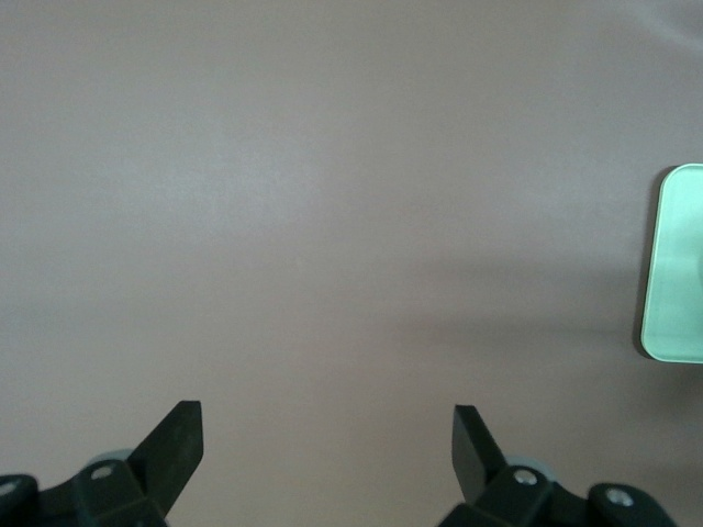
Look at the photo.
- the surface at x=339, y=457 range from camera: 0.612 meters
- deeper object, the surface at x=577, y=203 vs the surface at x=20, y=501: the surface at x=577, y=203
- est. distance the surface at x=339, y=457 to the surface at x=650, y=254: 0.516 meters
- 3D distance between the surface at x=327, y=293 and the surface at x=65, y=445: 0.451 meters
- the surface at x=555, y=210 depth from viewpoint: 0.571 meters
